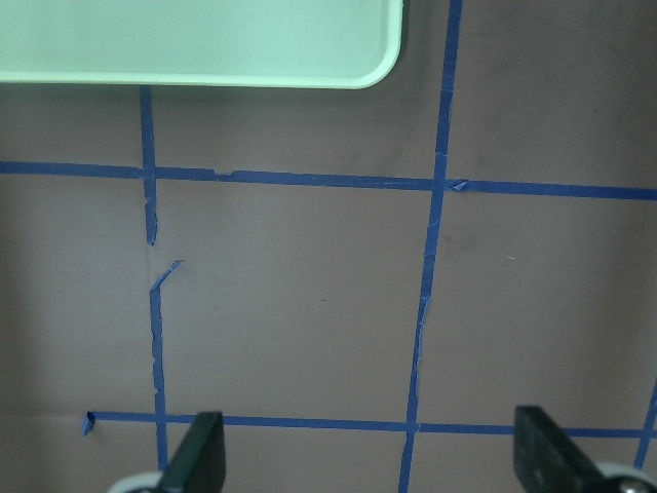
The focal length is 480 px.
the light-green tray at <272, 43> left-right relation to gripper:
left
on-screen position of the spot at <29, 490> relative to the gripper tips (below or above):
below
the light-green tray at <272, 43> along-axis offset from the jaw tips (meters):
0.234
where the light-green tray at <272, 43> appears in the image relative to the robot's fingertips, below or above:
above
